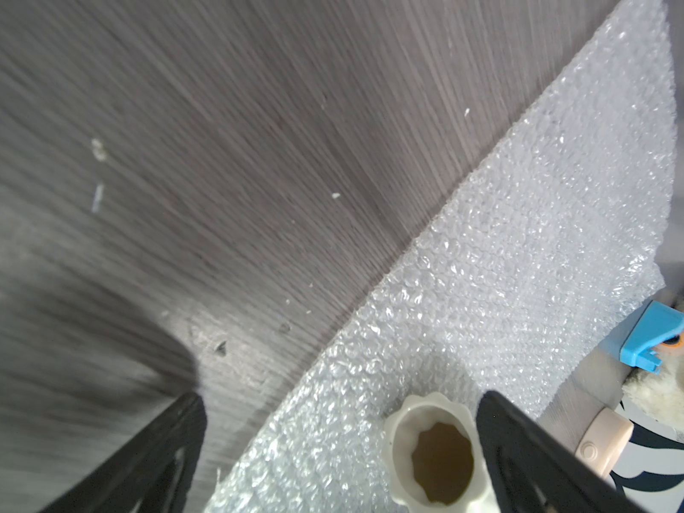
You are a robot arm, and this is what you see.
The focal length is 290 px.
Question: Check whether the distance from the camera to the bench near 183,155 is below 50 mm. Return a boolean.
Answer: False

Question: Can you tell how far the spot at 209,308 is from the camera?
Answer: The spot at 209,308 sits about 92 mm away.

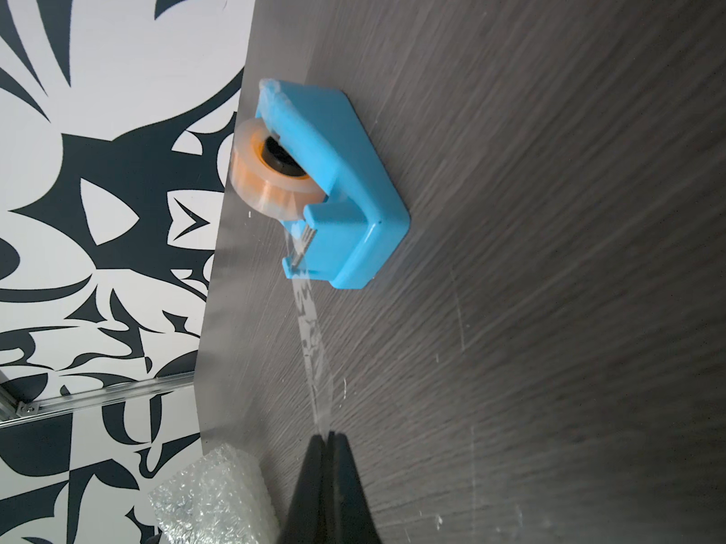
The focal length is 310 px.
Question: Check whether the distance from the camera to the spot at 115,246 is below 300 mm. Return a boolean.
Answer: False

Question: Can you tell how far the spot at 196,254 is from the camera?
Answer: The spot at 196,254 sits about 529 mm away.

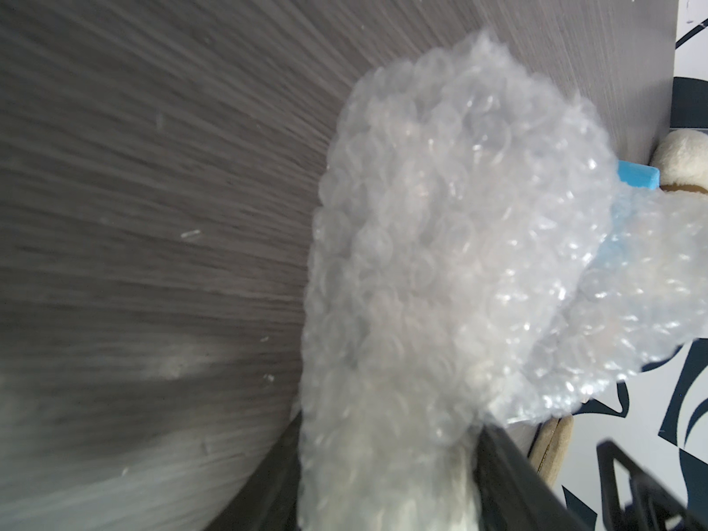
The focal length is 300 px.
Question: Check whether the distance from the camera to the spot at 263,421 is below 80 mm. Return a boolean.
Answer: False

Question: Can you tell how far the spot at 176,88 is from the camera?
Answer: The spot at 176,88 sits about 65 mm away.

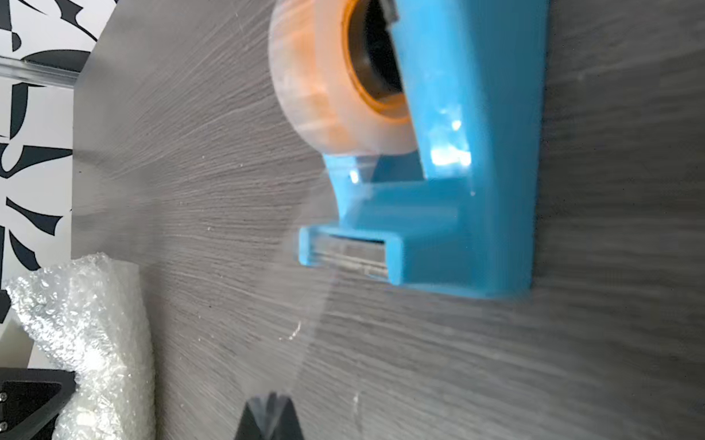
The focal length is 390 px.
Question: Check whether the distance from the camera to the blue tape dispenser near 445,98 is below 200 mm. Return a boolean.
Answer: True

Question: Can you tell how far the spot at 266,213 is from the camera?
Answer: The spot at 266,213 sits about 199 mm away.

